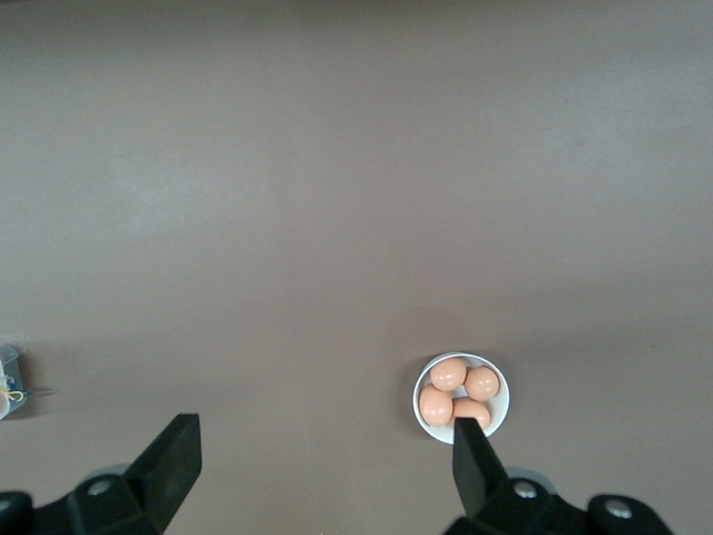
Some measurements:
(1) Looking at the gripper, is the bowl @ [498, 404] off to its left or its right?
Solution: Right
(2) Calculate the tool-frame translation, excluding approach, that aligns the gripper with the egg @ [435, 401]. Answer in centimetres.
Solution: Right 10.8 cm and down 14.6 cm
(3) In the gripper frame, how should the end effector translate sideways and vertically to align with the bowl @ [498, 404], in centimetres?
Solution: Right 18.9 cm and down 15.2 cm
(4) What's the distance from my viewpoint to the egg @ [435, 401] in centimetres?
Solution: 53.2 cm
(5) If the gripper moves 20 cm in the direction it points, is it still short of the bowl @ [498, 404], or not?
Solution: Yes
